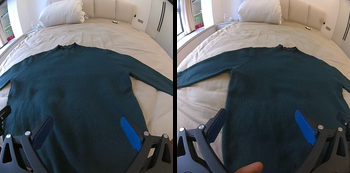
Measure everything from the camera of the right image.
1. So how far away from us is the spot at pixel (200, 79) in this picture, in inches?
Roughly 10.9 inches from the viewpoint.
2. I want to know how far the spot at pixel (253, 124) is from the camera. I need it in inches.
Close to 8.3 inches.
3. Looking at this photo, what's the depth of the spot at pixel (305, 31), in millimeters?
Around 901 millimeters.
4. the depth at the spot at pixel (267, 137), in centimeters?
Looks like 19.1 centimeters.
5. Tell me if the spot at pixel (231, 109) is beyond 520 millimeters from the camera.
No
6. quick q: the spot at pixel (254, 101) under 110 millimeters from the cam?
No
